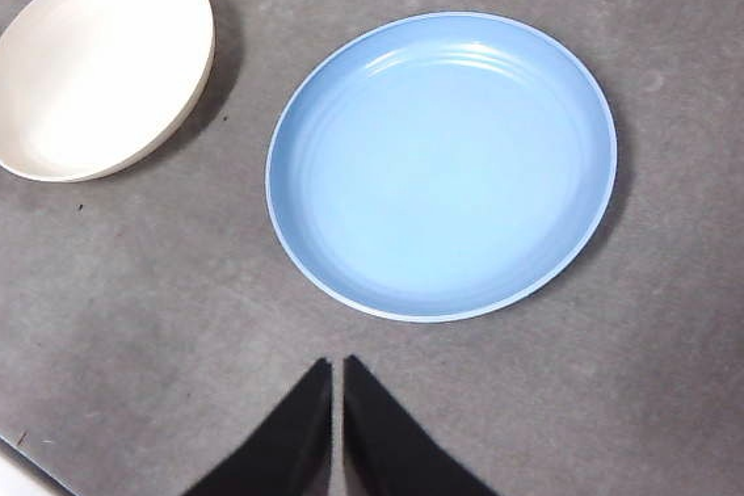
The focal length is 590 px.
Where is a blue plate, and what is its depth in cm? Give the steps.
Location: (442, 163)
Edges: (267, 167), (614, 167)
Span in the image = 614 - 267 = 347 px
Physical span: about 19.7 cm
Distance = focal length * physical span / span in the image = 590 * 19.7 / 347 = 33.5 cm
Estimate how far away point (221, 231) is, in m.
0.391
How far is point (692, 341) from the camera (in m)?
0.295
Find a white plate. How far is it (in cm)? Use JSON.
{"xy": [97, 71], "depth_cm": 46.4}
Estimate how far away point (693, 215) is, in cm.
31.8
